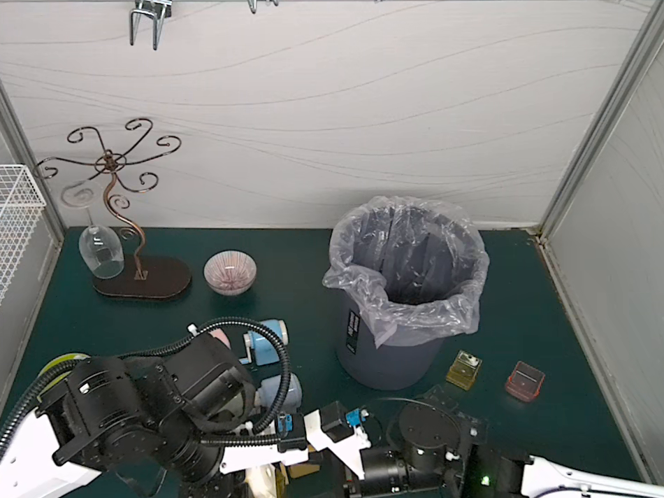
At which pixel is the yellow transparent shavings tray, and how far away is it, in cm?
(464, 369), 99.5 cm
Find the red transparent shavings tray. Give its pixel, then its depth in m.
(525, 382), 0.975 m
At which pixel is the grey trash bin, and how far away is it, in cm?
(363, 366), 98.0 cm
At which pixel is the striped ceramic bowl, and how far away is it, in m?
(229, 272), 1.135 m
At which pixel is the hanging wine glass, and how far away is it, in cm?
(100, 250), 91.4 cm
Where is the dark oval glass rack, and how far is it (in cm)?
(166, 278), 113.3 cm
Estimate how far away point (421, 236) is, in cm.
89.1
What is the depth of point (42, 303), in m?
1.098
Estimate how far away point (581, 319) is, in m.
1.135
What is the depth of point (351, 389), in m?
0.980
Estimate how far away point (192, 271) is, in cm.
113.0
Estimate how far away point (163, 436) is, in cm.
43.4
